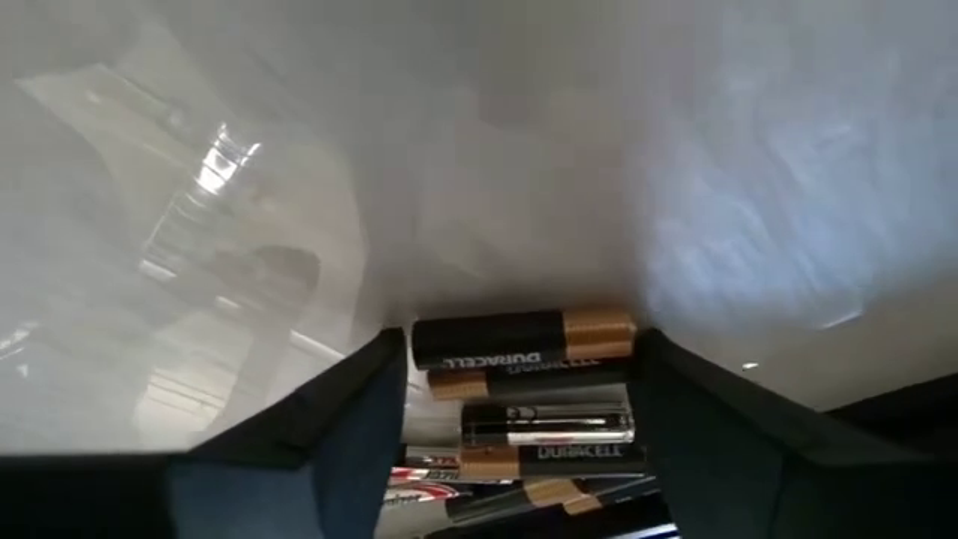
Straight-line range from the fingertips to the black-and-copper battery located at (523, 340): 1.7 centimetres.
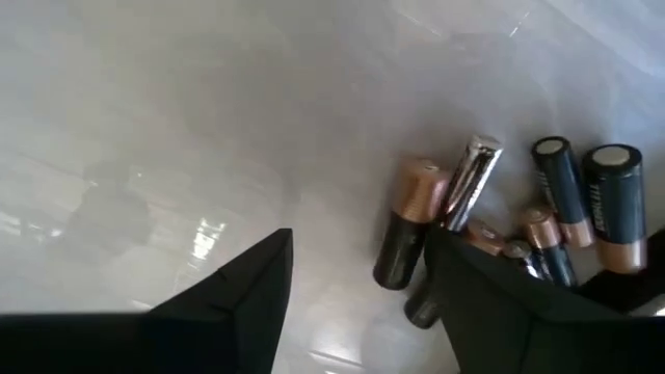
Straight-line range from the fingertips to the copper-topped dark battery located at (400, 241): 1.3 centimetres.
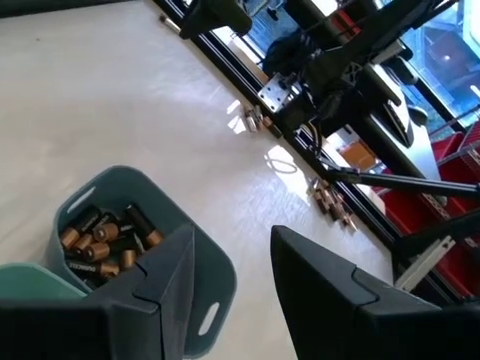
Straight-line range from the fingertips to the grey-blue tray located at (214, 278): 20.4 centimetres.
